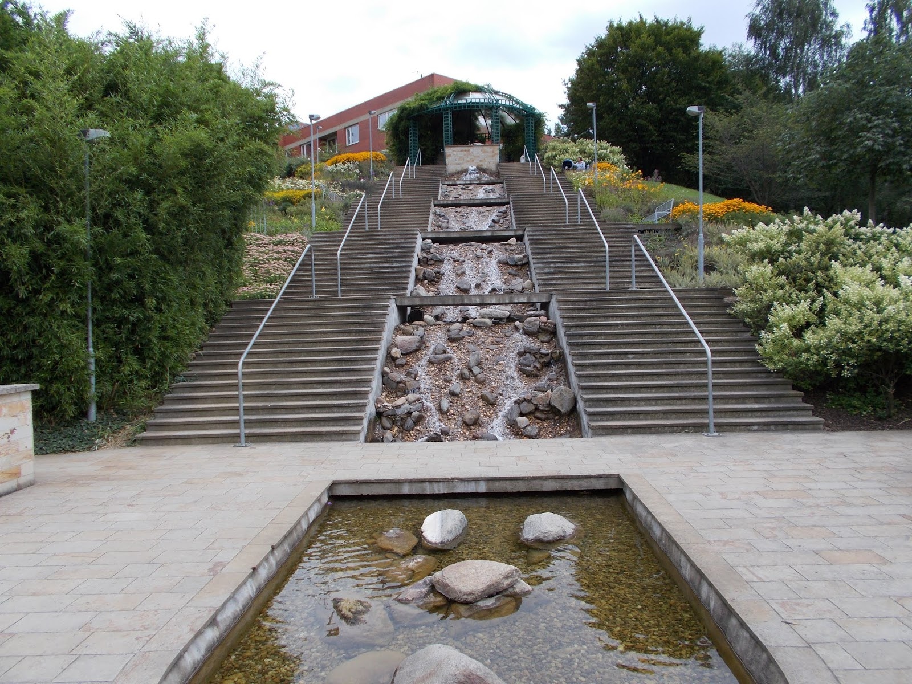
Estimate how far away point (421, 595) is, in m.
4.082
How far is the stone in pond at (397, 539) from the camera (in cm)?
500.8
